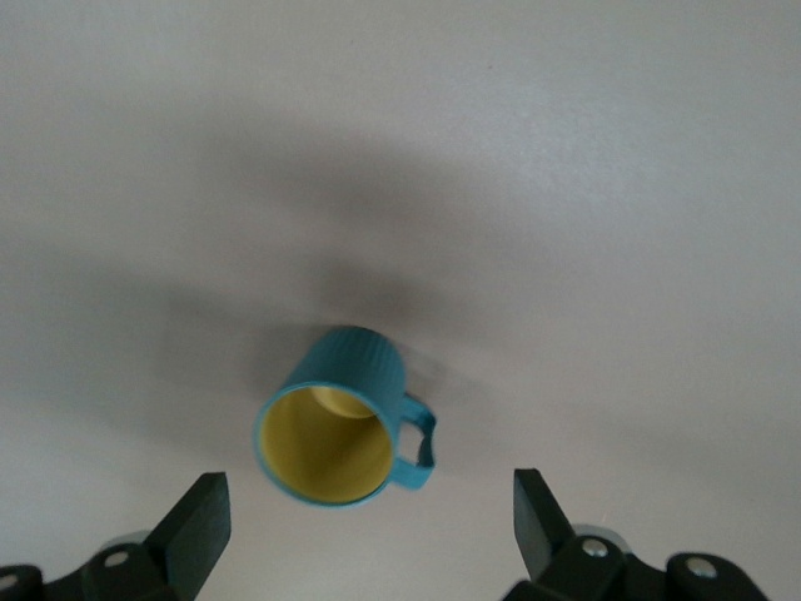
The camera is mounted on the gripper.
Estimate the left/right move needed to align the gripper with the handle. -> right by 0.6 in
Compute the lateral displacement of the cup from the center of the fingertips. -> left by 1.6 in
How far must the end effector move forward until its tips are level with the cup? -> 7.0 in
